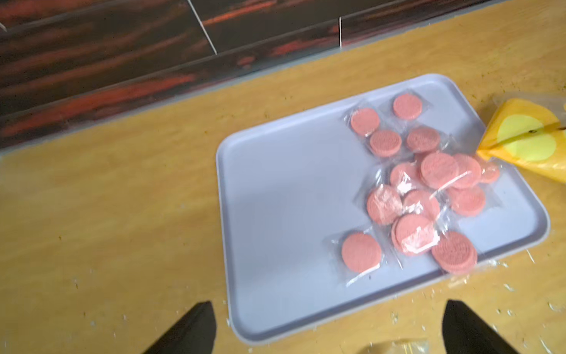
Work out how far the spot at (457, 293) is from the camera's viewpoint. 262 mm from the camera.
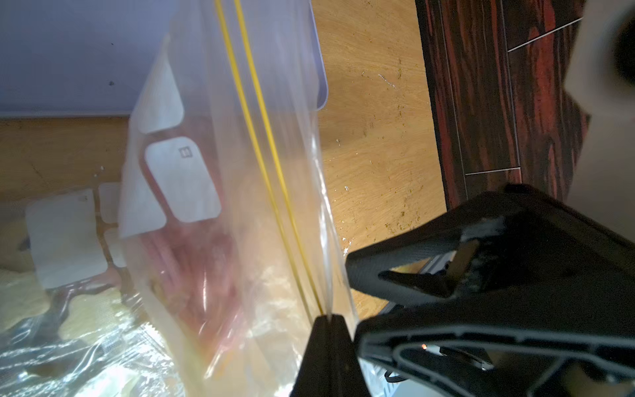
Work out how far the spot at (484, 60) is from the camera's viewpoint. 485 mm from the camera.
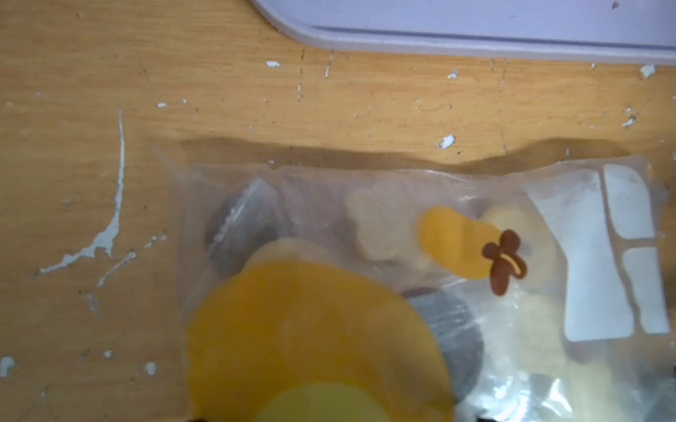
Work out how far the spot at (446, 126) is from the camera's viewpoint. 142 mm from the camera.
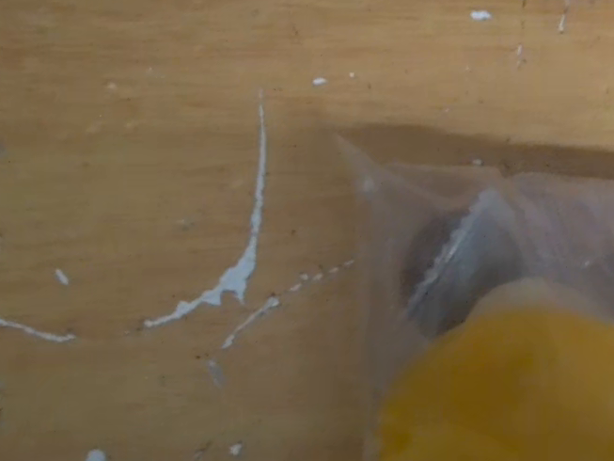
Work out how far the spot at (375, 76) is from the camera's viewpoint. 160 mm from the camera.
